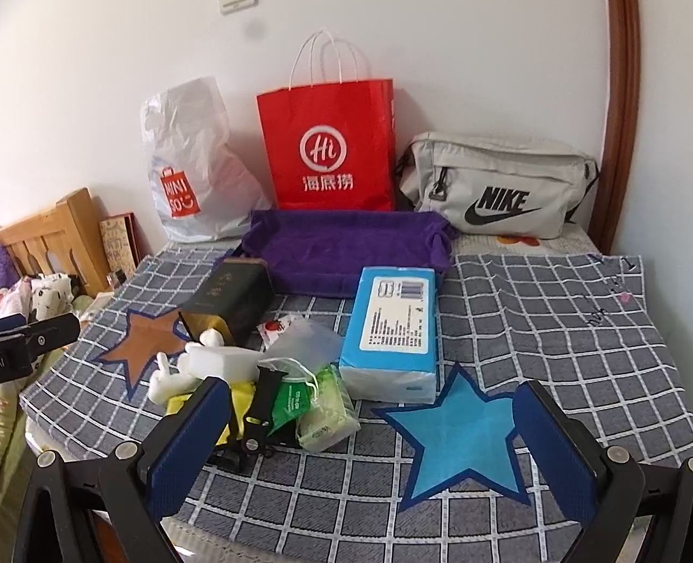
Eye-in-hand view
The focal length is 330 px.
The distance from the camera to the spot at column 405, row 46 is 52.2cm.
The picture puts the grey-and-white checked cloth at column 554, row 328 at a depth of 35.6cm.
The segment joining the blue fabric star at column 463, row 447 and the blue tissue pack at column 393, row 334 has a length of 12.8cm.
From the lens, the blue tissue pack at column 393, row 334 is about 31.6cm away.
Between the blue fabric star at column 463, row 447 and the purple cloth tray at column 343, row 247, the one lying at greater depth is the purple cloth tray.
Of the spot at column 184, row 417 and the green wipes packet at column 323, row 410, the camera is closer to the spot at column 184, row 417.
